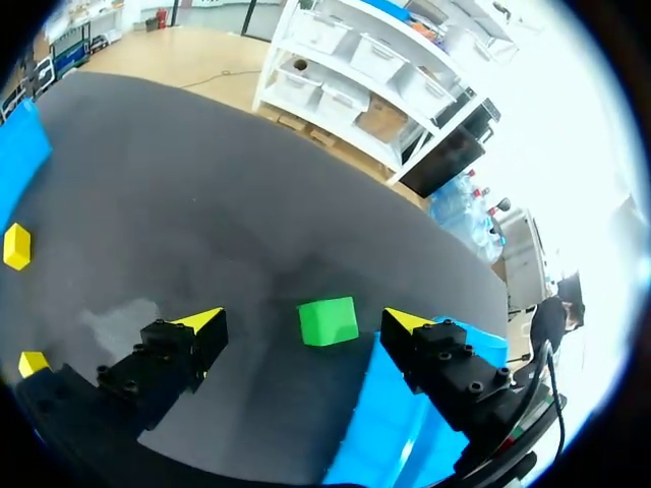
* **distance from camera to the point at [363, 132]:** 131.2 centimetres
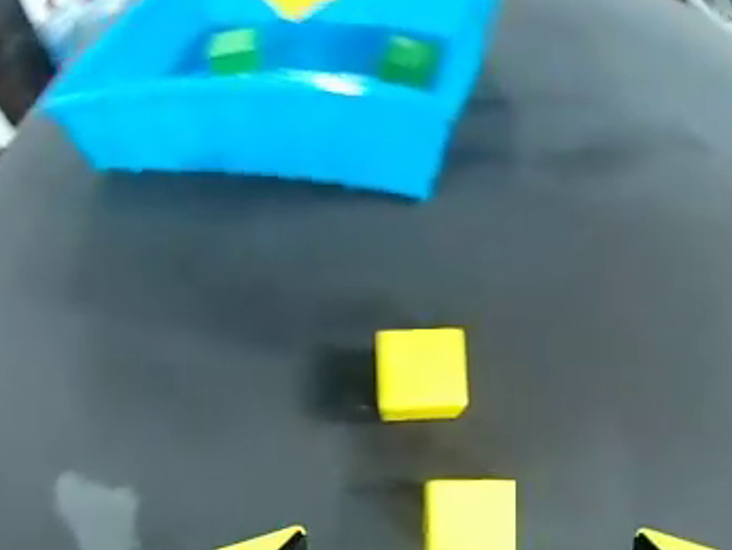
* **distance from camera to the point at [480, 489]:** 13.7 centimetres
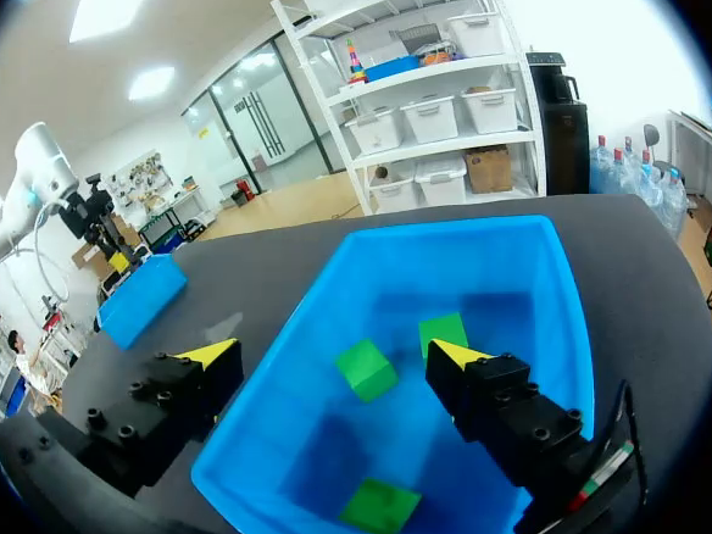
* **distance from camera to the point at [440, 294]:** 22.3 centimetres
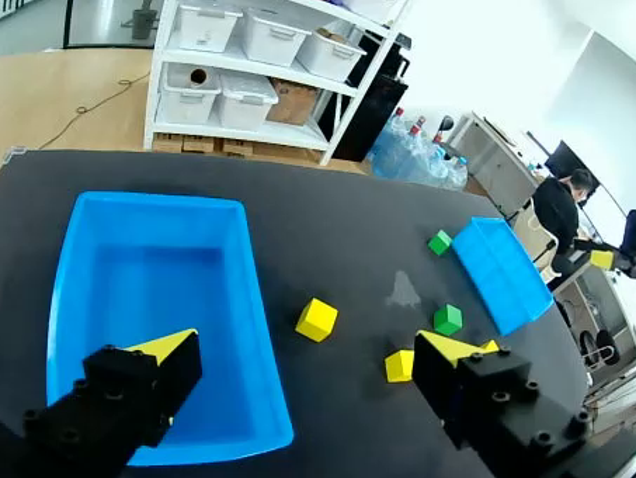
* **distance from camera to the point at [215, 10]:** 94.7 centimetres
